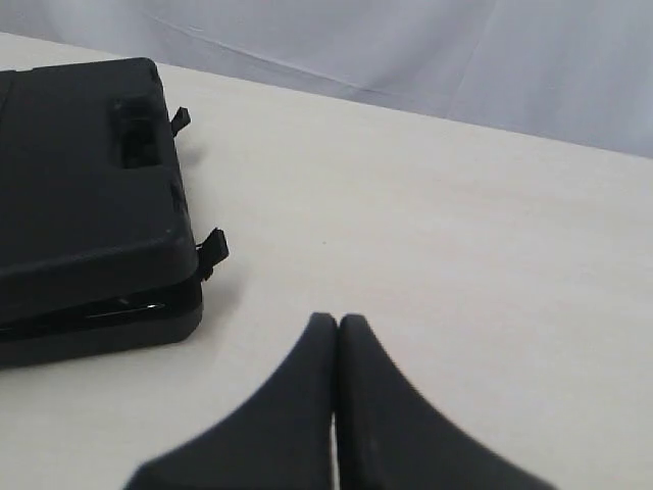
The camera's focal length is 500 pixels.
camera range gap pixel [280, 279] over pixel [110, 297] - 9.2 cm
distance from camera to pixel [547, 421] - 30.1 cm
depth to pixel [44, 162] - 31.6 cm
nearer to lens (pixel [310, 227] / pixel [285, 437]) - pixel [285, 437]
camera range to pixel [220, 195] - 43.6 cm
